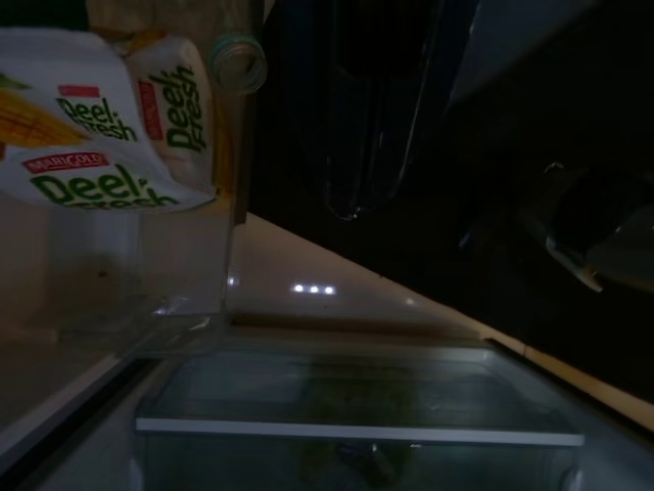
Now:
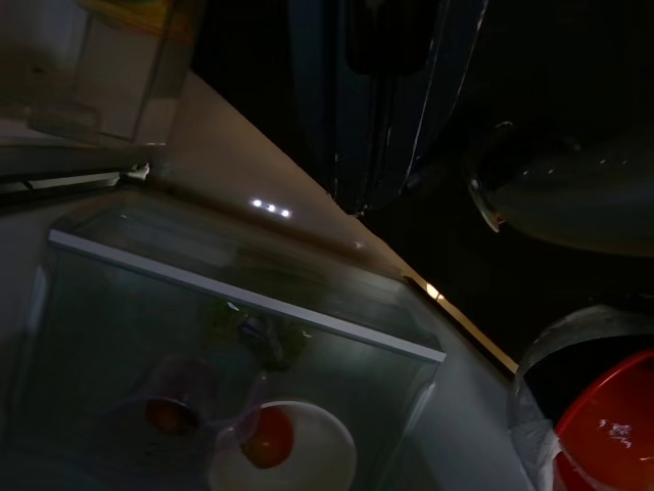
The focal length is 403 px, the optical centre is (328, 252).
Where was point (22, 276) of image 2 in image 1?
[120, 478]
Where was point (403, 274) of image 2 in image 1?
[482, 337]
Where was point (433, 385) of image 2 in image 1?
[580, 473]
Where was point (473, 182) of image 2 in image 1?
[549, 240]
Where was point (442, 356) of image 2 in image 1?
[581, 439]
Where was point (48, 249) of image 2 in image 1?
[136, 437]
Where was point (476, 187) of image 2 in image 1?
[554, 245]
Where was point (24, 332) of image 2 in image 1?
out of view
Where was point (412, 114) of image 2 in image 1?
on the gripper
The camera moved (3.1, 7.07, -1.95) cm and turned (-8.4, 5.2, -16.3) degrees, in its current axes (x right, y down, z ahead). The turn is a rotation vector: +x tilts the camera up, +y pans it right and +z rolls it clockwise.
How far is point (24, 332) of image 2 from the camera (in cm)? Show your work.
Match in image 1: out of view, so can't triangulate
Estimated depth ≈ 44.2 cm
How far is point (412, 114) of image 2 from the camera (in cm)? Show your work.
Match in image 1: it moves with the camera, so can't triangulate
Estimated depth ≈ 7.5 cm
